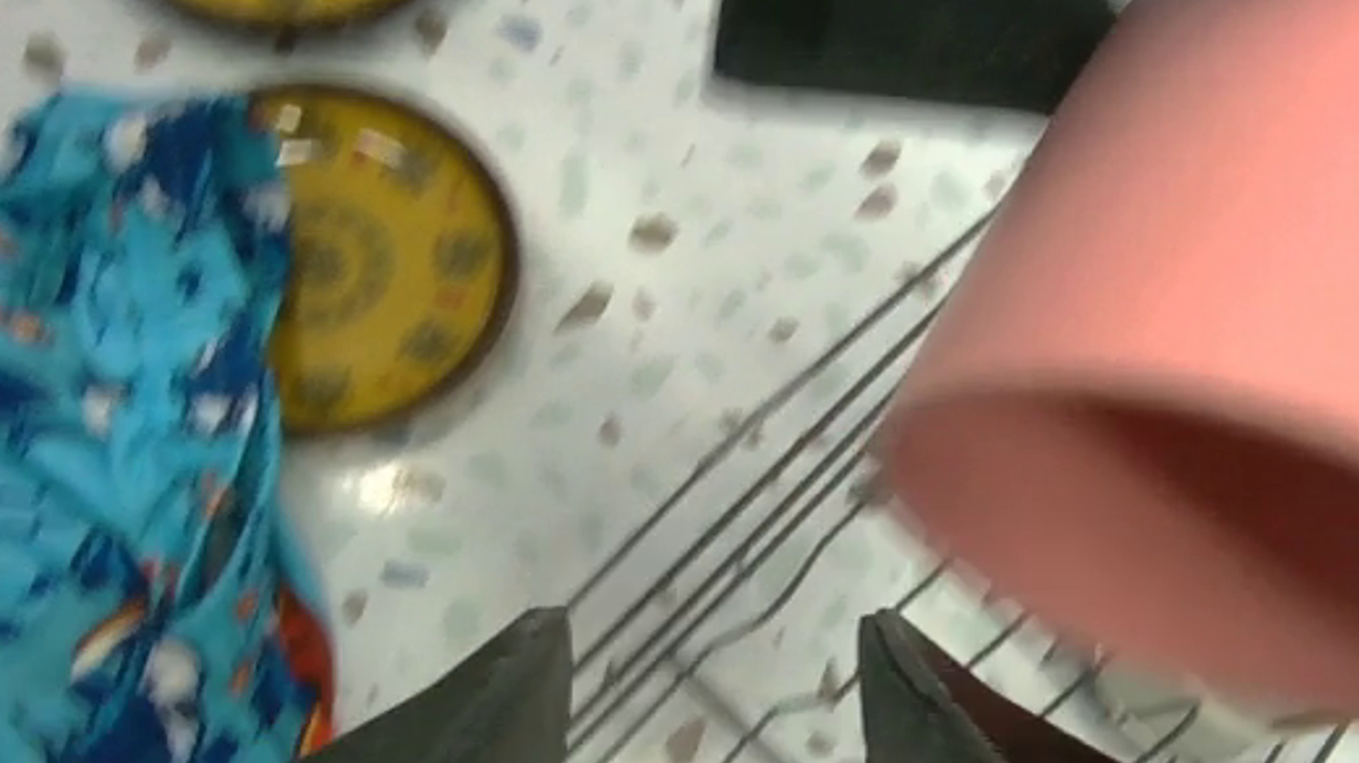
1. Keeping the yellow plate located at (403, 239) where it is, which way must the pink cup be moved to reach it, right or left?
left
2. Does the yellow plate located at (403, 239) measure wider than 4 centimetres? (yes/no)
yes
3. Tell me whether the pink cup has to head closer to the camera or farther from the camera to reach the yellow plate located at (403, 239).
farther
